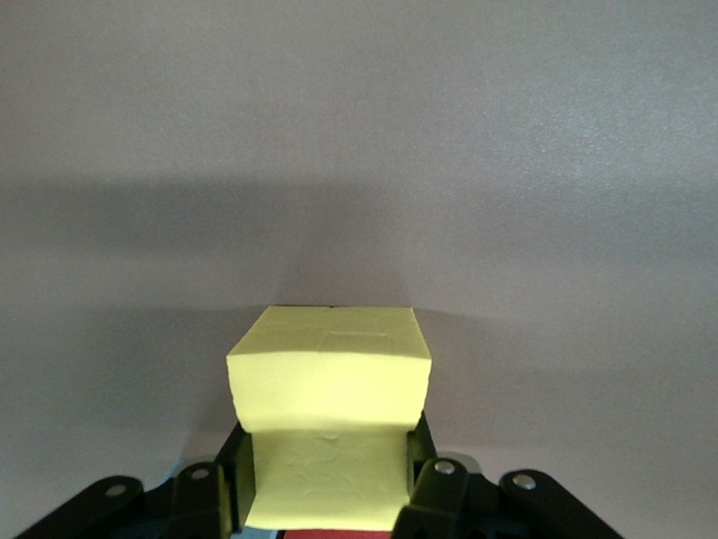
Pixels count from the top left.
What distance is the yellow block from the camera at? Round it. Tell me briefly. Close to 0.13 m.
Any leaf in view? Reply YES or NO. NO
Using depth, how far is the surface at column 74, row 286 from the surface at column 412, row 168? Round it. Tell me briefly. Approximately 0.16 m.
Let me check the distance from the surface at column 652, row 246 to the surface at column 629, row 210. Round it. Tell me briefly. Somewhere around 0.02 m.
